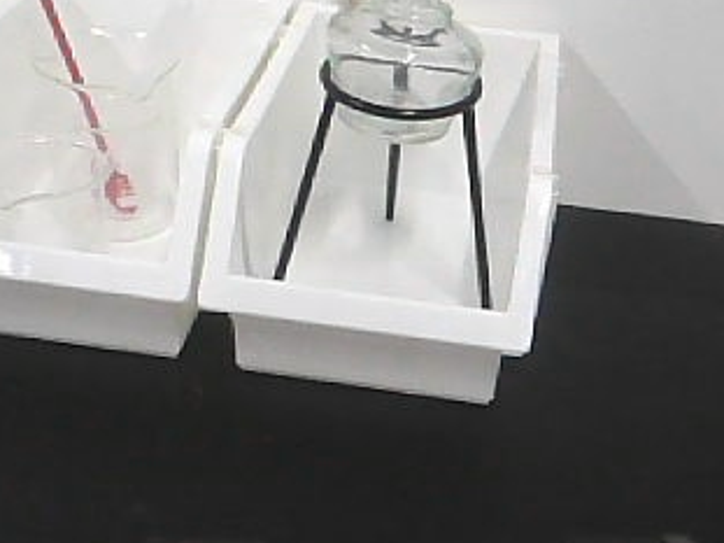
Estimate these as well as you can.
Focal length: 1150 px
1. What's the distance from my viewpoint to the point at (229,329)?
24.0 inches.
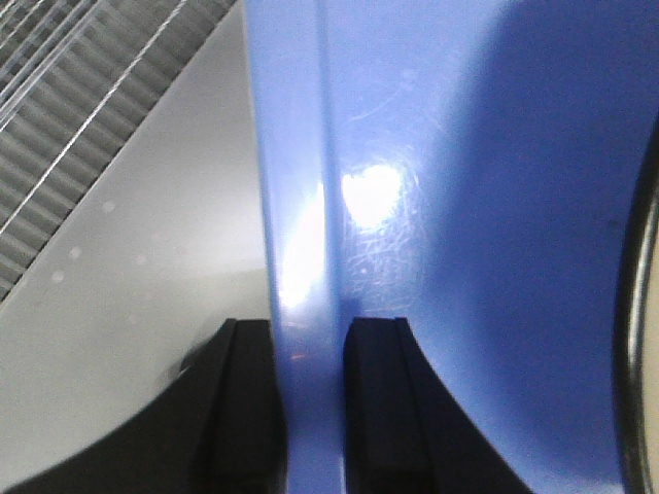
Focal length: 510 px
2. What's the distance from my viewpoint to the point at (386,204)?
6.0 inches.
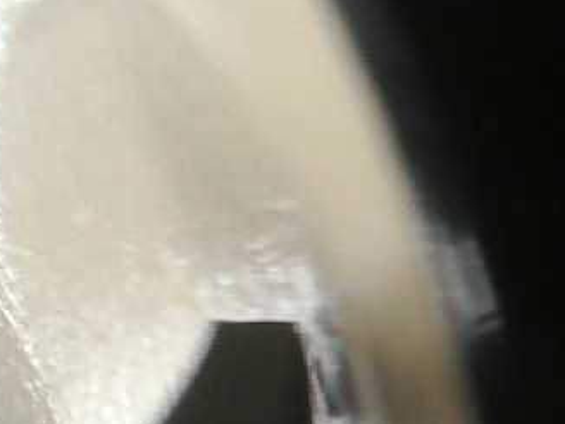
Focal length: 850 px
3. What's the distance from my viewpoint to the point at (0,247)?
7.1 inches.
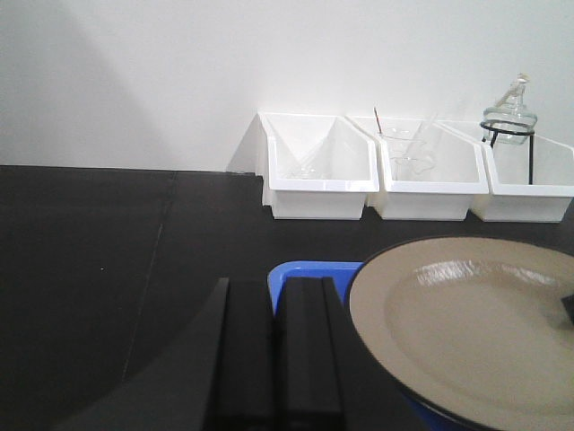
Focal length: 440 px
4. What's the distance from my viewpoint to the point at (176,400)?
2.7 inches.
